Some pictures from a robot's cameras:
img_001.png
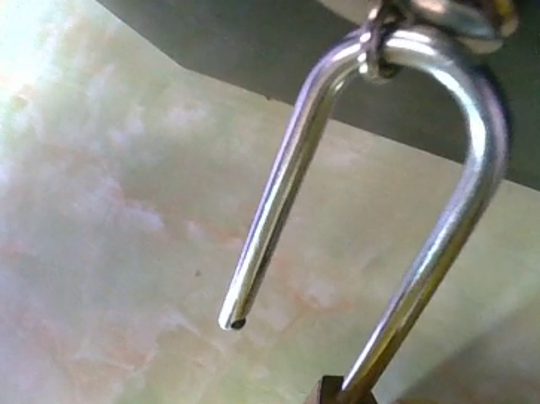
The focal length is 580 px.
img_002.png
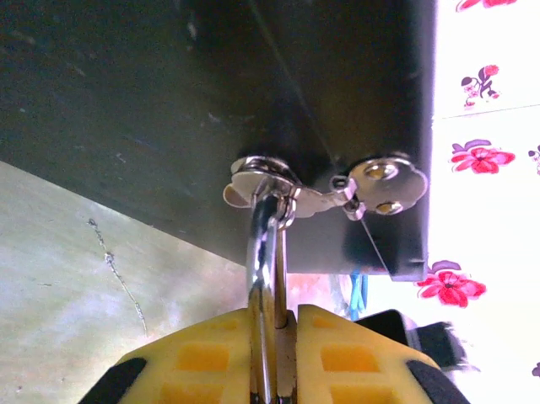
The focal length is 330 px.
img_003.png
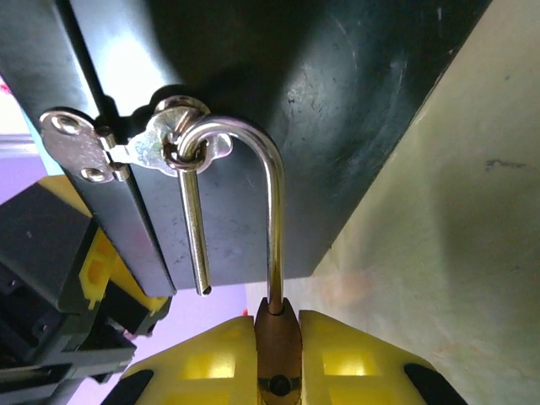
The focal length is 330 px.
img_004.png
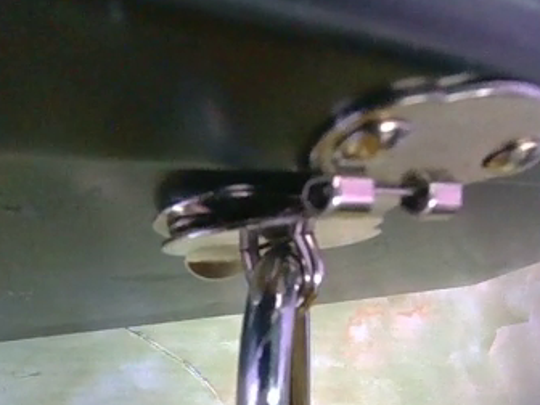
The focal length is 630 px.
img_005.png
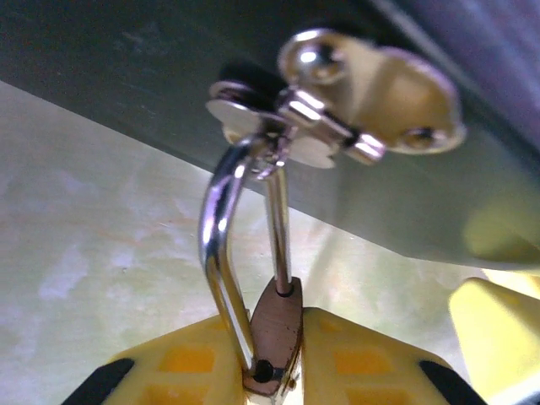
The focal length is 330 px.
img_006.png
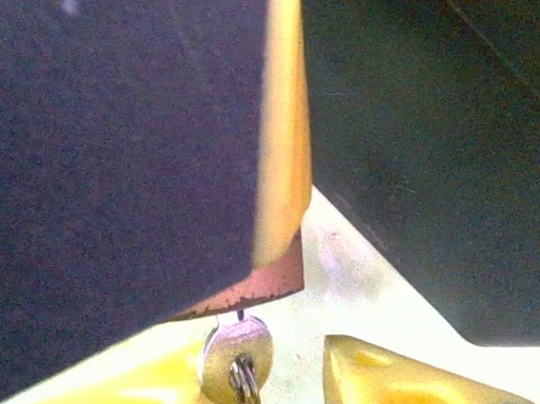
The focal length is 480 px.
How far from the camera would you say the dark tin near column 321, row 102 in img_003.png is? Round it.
7 cm
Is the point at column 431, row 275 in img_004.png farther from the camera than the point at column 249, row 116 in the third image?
yes
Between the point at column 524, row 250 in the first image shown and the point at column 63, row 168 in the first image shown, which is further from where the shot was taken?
the point at column 63, row 168 in the first image shown
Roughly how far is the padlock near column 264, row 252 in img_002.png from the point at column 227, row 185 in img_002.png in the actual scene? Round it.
2 cm
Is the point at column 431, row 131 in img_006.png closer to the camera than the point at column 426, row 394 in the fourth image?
yes
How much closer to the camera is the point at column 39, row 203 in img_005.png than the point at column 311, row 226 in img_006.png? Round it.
5 cm
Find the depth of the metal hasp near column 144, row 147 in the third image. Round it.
7 cm
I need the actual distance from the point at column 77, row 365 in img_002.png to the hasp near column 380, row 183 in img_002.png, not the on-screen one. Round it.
9 cm
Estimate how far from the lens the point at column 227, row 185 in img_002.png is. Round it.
7 cm
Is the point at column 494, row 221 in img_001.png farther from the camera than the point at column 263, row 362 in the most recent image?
yes
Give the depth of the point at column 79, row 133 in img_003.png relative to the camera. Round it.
7 cm
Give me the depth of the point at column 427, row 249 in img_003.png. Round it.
8 cm
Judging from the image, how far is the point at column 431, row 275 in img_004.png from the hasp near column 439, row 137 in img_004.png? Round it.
9 cm
